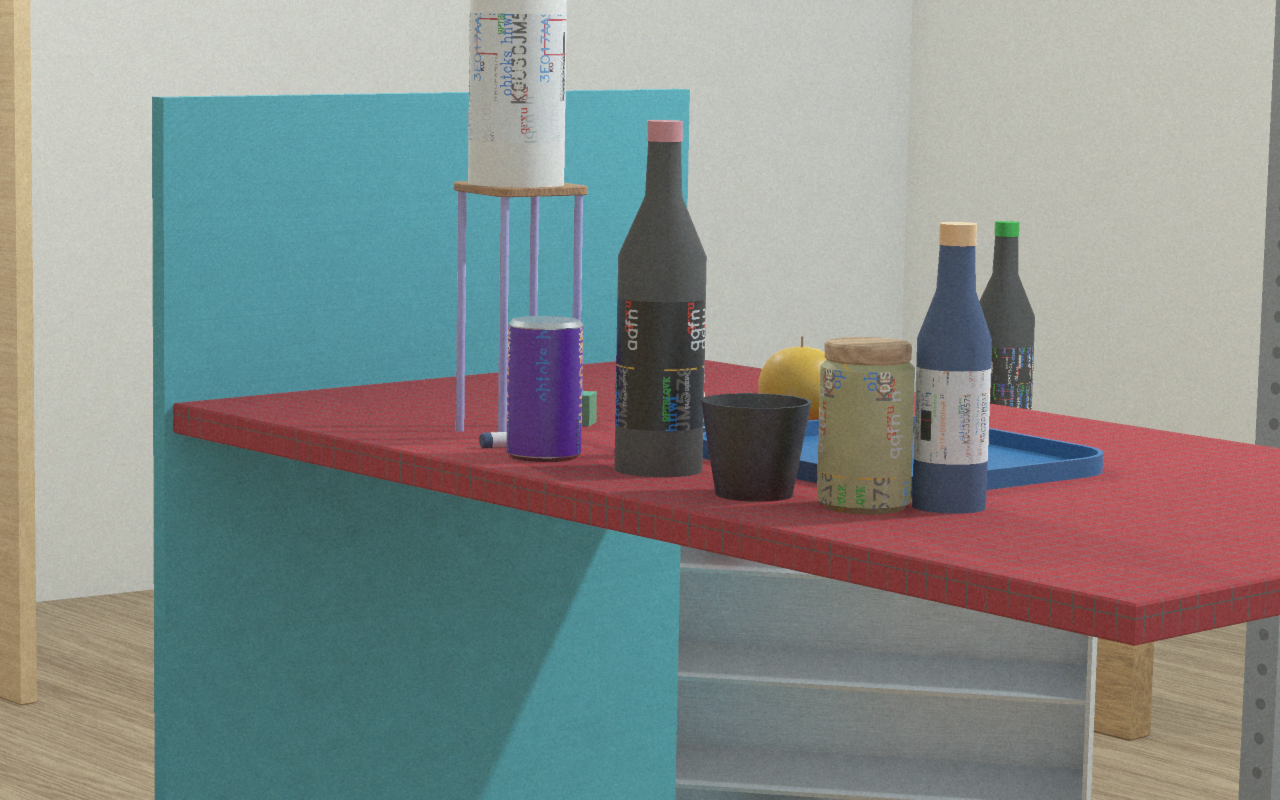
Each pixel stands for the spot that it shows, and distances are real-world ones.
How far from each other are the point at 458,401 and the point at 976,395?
58.7 cm

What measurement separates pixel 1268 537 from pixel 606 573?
1.157 metres

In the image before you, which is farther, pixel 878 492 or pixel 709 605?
pixel 709 605

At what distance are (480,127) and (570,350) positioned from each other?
23.9 cm

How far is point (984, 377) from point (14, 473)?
3.148 m

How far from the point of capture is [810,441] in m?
2.779

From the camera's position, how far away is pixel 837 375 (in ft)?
7.913

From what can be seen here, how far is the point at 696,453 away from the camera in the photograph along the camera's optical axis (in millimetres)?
2599

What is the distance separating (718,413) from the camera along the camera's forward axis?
2.463 metres

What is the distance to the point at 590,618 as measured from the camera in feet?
11.068

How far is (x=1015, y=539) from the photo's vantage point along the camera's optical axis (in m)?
2.327

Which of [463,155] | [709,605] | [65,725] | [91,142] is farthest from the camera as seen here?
[91,142]

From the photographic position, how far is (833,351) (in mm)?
2418

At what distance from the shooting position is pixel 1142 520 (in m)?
2.419

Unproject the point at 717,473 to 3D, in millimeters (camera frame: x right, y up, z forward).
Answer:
(64, -60, 2484)

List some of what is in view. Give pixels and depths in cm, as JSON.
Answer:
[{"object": "cup", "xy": [755, 444], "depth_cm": 245.8}, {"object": "can", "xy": [544, 388], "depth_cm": 264.0}]

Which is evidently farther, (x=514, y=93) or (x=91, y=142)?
(x=91, y=142)

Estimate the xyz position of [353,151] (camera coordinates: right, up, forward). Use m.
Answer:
(-0.291, 0.252, 3.080)
